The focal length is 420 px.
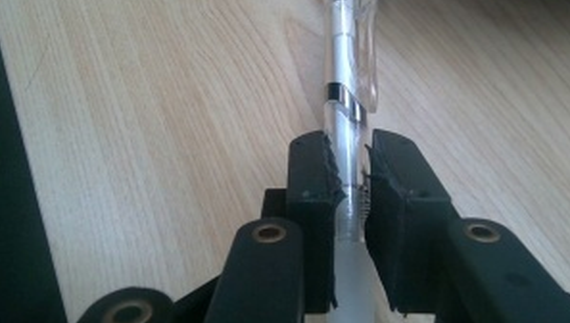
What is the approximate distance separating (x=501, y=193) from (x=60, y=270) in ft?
0.43

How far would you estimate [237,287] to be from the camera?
0.197 ft

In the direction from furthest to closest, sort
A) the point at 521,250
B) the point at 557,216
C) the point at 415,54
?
the point at 415,54, the point at 557,216, the point at 521,250

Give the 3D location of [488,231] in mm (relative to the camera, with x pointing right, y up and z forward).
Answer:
(35, -12, 69)

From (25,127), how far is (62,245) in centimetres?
4.6

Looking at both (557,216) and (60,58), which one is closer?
(557,216)

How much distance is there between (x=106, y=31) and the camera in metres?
0.16

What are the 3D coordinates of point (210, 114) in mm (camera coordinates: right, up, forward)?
(-25, 16, 141)

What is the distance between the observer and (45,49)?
0.16 meters

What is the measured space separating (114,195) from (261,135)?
0.05 m

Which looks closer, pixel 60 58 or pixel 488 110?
pixel 488 110

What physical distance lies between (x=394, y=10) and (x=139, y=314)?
131mm

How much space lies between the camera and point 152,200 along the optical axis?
0.13 m

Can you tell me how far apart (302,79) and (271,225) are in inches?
3.09

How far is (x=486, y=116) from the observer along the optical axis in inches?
5.10

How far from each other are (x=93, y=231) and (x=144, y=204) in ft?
0.06

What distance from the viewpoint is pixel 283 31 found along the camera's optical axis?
14.9cm

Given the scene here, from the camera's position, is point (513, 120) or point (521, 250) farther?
point (513, 120)

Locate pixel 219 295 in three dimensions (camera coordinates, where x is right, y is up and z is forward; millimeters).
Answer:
(-9, -18, 58)

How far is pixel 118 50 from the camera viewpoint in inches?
6.09

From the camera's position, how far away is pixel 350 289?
0.307 feet

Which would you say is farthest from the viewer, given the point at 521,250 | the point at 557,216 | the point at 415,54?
the point at 415,54

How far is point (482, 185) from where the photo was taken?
12.2 centimetres
